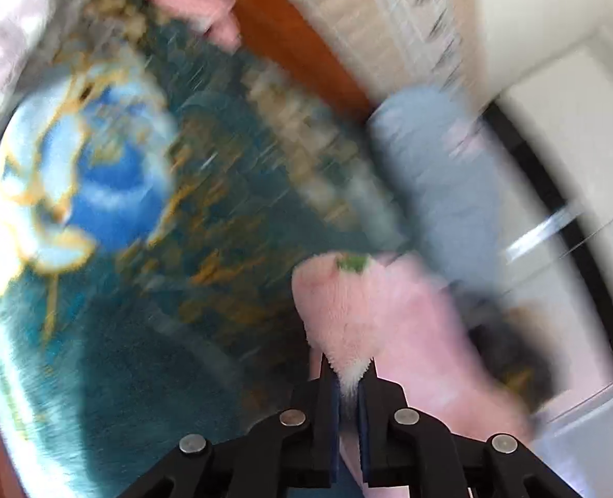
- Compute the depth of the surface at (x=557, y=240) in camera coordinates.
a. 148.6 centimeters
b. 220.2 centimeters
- a
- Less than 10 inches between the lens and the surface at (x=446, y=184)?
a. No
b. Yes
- a
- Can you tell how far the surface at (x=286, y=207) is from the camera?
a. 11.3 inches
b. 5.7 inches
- a
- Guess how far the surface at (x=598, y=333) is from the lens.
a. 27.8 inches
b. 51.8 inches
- b
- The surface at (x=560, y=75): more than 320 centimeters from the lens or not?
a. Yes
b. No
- b
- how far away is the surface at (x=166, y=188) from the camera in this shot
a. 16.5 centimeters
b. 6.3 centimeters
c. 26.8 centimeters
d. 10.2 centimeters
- a
